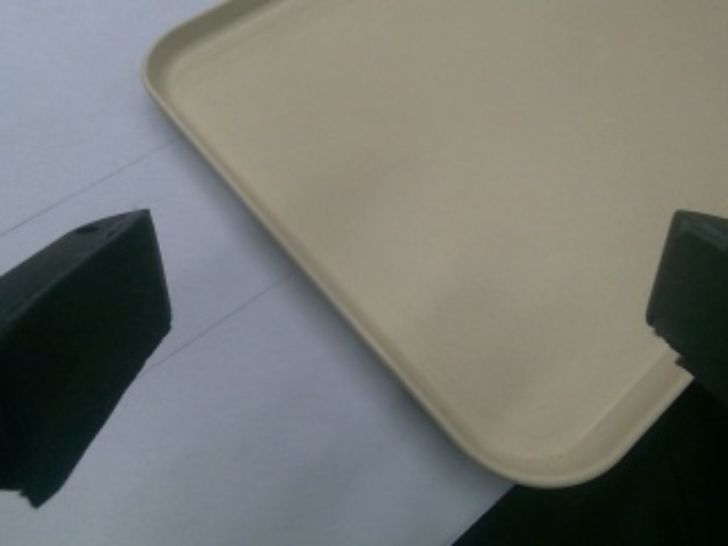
Question: Looking at this photo, what's the depth of the smooth beige tray near (528, 228)?
Answer: 19.7 centimetres.

Question: Find the real distance, not the image one, between the spot at pixel (60, 255) and the smooth beige tray near (528, 228).
Answer: 16.7 centimetres.

Question: nearer the camera? the pale worktop near (28, 114) or the spot at pixel (60, 255)
Answer: The spot at pixel (60, 255).

